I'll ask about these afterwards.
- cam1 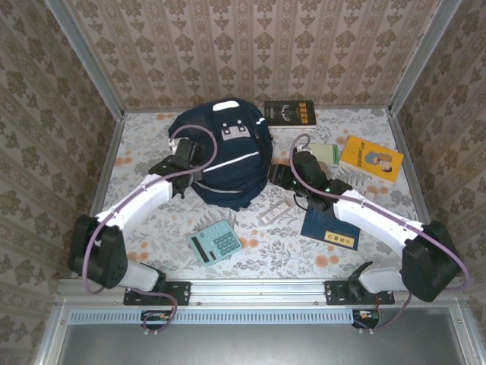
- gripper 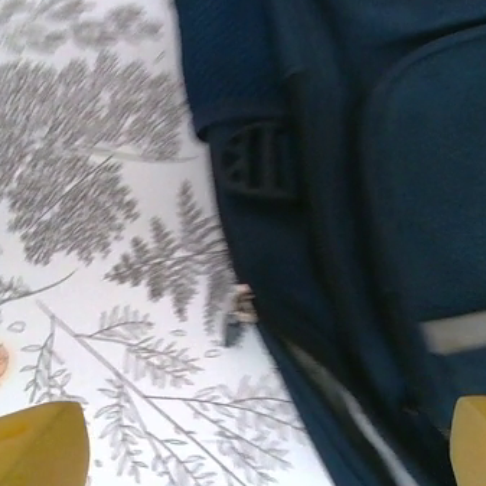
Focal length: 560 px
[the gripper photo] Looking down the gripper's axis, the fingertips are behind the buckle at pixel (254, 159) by 13.2cm.
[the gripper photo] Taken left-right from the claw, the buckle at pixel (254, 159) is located 0.5cm left.
